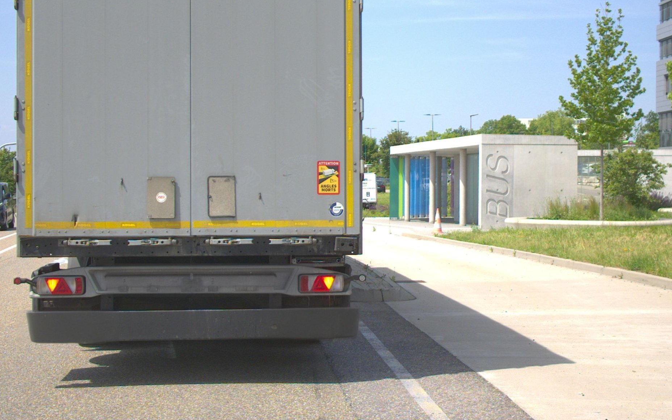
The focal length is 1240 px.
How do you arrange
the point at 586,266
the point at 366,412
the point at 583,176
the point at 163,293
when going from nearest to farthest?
the point at 366,412
the point at 163,293
the point at 586,266
the point at 583,176

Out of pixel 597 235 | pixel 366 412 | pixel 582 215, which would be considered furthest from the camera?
pixel 582 215

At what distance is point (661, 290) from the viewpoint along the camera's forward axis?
1786cm

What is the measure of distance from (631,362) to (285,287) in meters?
3.44

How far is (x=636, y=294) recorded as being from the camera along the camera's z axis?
17347 mm

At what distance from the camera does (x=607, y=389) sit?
930 centimetres

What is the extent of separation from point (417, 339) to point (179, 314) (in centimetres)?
303

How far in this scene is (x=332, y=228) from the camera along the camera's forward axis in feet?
29.6

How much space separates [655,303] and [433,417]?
807cm

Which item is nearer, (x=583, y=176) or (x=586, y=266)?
(x=586, y=266)

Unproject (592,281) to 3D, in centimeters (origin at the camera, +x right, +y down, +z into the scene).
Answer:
(404, 113, 1960)

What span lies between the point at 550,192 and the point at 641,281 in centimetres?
2128

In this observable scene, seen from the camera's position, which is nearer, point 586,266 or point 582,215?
point 586,266

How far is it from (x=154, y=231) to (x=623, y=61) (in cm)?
2715

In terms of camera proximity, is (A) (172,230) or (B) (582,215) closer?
(A) (172,230)

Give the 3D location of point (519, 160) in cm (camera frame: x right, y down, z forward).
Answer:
(596, -161, 4038)

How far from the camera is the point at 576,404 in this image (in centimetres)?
854

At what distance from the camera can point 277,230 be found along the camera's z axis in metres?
8.96

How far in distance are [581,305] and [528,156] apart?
24.9 metres

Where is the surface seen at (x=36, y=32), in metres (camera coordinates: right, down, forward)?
(-2.15, -1.26, 8.87)

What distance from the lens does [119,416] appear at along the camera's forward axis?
8312 mm

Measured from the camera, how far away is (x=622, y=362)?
10873 millimetres

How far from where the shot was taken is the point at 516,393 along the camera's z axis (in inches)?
356
